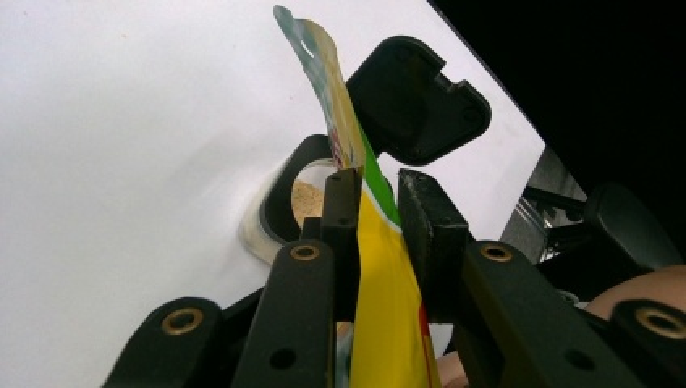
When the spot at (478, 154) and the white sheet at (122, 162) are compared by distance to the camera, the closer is the white sheet at (122, 162).
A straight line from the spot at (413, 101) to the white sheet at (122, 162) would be 20.0 cm long.
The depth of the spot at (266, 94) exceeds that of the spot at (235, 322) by 23.5 cm.
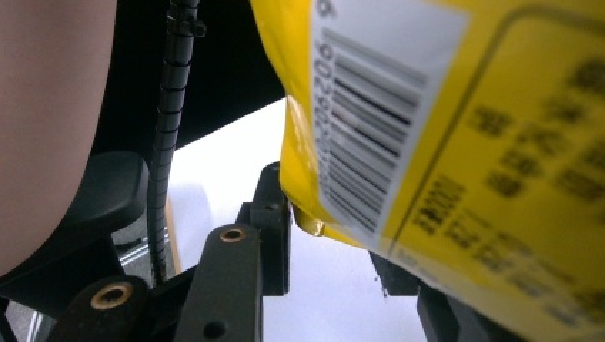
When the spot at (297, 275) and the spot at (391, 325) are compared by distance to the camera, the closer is the spot at (391, 325).
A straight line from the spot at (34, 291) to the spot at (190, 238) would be 11.8 cm long.
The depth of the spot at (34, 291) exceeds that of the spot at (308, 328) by 4.7 cm.
